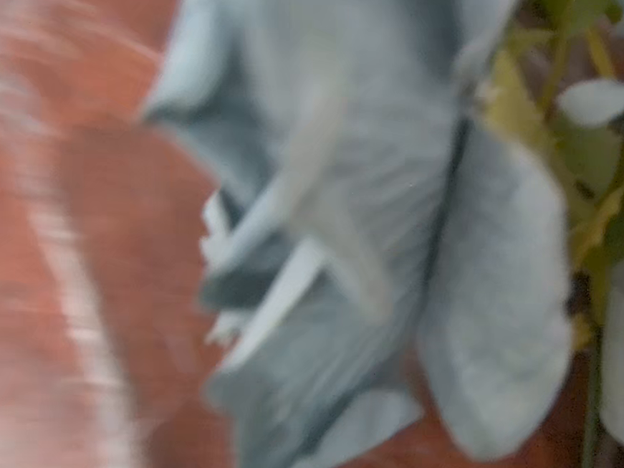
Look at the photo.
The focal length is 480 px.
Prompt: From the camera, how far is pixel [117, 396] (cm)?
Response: Its depth is about 9.3 centimeters.

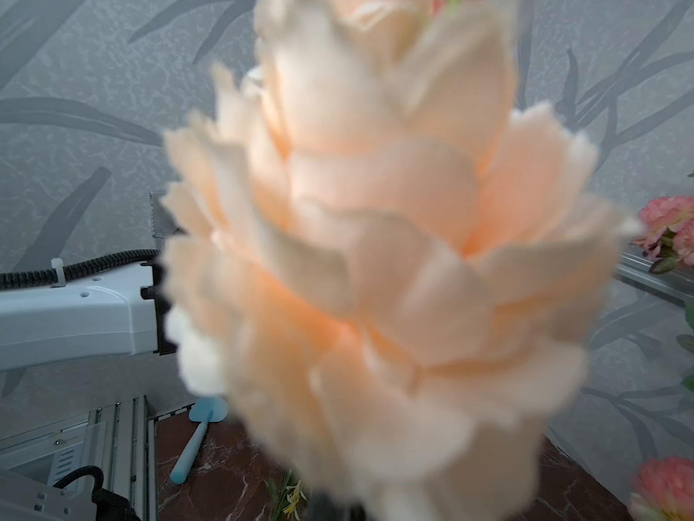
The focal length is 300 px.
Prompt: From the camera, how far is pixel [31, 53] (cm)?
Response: Its depth is about 39.7 centimeters.

